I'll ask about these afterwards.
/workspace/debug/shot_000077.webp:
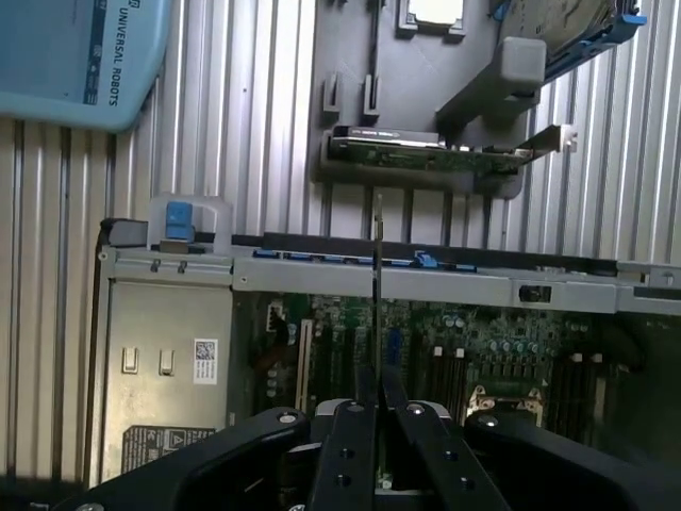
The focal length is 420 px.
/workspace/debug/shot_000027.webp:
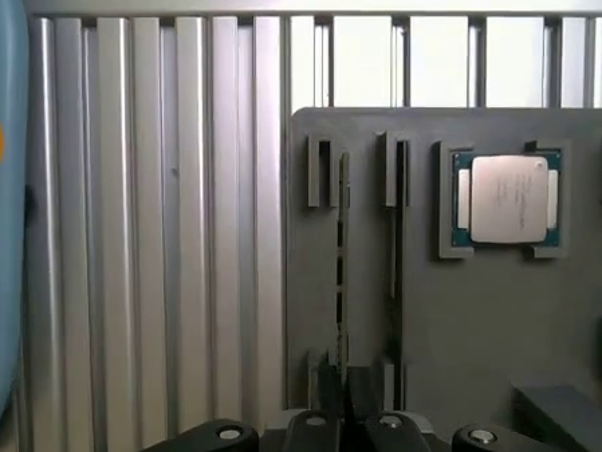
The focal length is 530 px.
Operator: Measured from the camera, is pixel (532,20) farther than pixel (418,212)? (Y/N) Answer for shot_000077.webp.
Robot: N
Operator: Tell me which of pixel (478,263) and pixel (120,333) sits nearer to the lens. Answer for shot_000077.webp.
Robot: pixel (120,333)
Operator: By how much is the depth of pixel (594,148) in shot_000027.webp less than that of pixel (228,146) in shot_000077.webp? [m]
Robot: 0.121 m
